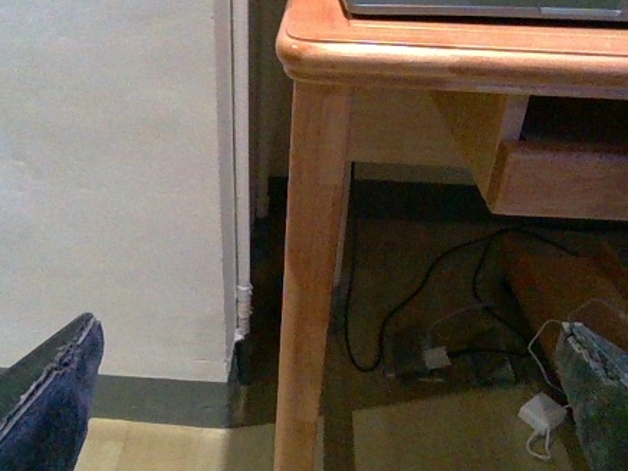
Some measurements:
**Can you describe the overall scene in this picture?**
A wooden desk stands beside a white wall, with part of a flat silvery object visible on top. Black and white cables lie on the shadowy floor underneath it. Dark gripper fingers poke in at the lower left and right edges.

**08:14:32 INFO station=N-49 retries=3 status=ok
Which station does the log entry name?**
The log entry names station N-49.

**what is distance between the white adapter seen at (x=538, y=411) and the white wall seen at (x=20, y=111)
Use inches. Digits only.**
37.5

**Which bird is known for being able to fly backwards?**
The hummingbird

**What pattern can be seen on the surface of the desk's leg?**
It has a natural wood grain.

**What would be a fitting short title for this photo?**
Cables beneath a wooden desk

